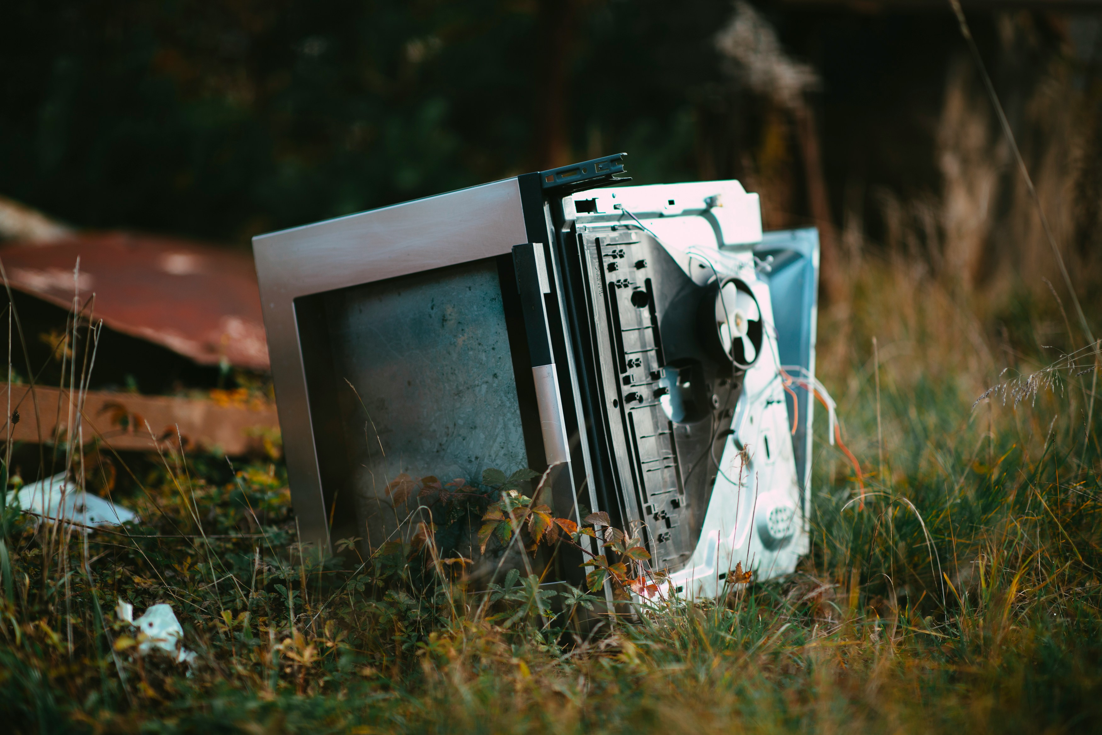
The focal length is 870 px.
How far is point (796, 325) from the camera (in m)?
1.278
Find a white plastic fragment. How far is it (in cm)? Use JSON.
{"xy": [156, 630], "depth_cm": 88.9}
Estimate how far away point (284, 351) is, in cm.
105.2
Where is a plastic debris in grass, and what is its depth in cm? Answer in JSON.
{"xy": [68, 504], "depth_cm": 117.8}
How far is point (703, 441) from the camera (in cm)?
105.3
